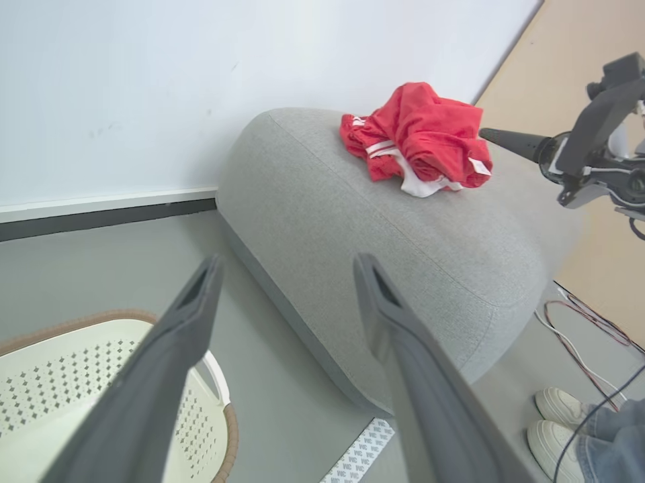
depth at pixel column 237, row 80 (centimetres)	63.7
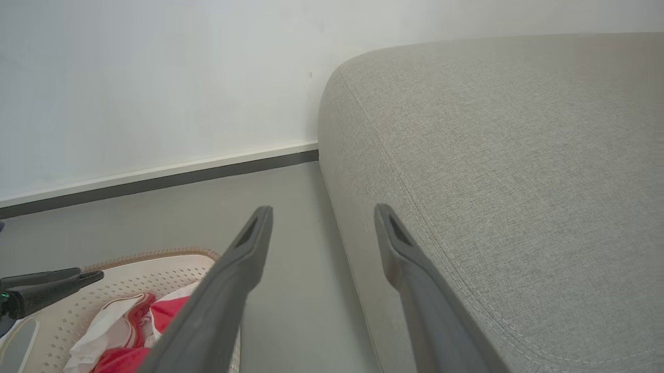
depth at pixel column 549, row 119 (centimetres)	25.3
